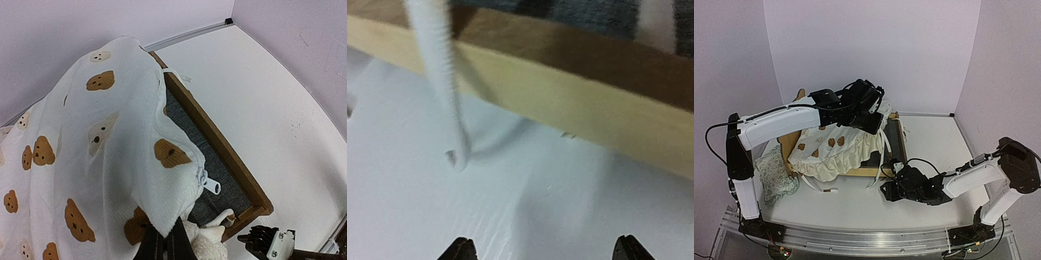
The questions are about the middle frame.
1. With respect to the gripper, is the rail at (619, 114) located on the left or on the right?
right
